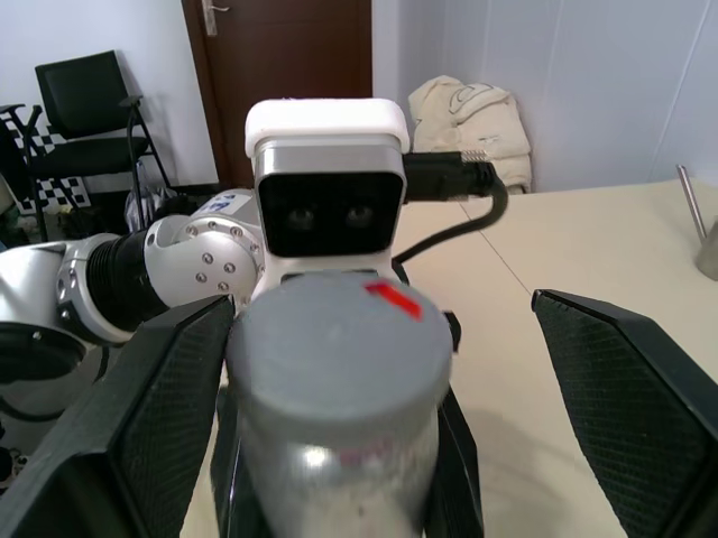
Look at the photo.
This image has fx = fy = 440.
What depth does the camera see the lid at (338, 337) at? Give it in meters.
0.082 meters
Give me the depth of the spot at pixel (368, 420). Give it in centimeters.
7.0 centimeters
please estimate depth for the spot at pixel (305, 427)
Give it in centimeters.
7.1 centimeters
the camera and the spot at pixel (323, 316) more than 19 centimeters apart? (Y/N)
N
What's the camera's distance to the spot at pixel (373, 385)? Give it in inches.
2.9 inches
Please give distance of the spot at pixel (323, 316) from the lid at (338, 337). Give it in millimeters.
8 millimeters
